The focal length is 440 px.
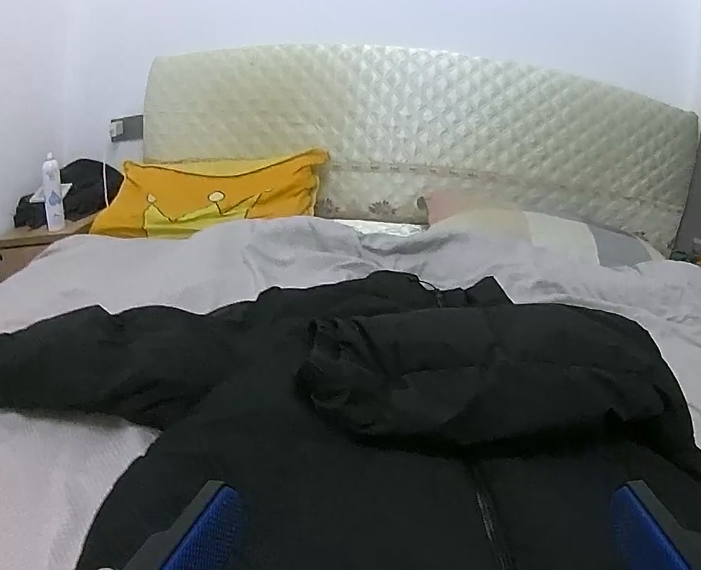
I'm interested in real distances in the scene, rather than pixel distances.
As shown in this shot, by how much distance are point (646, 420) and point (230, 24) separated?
58.01 inches

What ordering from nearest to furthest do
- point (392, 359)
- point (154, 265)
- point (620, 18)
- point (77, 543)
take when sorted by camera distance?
point (77, 543), point (392, 359), point (154, 265), point (620, 18)

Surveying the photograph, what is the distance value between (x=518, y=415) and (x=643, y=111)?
1.243 metres

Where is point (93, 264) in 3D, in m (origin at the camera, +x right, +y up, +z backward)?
(-0.538, 0.062, -0.816)

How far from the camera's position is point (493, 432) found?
1.129 ft

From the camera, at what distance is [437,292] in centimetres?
63.5

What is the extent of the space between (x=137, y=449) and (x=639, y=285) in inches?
35.62

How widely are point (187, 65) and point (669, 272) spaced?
145.2cm

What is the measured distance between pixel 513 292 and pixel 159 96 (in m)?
1.204

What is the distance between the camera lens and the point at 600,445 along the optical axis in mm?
354

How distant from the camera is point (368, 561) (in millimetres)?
242

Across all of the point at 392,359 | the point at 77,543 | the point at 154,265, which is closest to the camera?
the point at 77,543

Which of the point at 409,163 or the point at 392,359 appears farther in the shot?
the point at 409,163

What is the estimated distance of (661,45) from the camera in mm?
1069

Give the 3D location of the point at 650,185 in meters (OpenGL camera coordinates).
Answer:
(0.924, 0.356, -1.154)

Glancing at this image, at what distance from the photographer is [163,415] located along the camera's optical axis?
40.2 centimetres

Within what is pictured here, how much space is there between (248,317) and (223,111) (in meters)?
0.929

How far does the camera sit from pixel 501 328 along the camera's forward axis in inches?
16.76

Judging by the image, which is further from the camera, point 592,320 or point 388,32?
point 388,32

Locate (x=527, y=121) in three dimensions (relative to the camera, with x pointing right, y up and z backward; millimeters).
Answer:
(487, 491, -1157)

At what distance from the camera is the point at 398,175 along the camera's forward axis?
125.4cm

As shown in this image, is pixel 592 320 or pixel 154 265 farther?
pixel 154 265

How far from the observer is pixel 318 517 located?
11.02 inches
